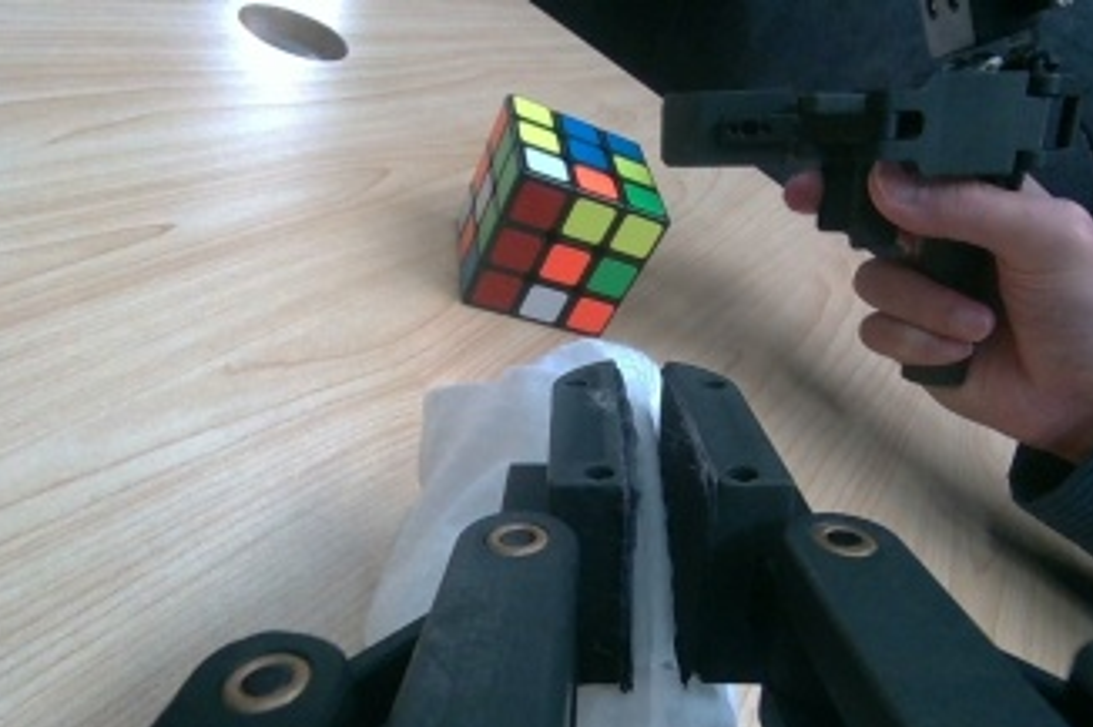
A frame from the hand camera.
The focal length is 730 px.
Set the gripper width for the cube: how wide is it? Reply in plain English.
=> Edge to edge, the cube spans 2.8 in.
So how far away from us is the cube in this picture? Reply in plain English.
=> The cube appears at a camera distance of 9.6 in.
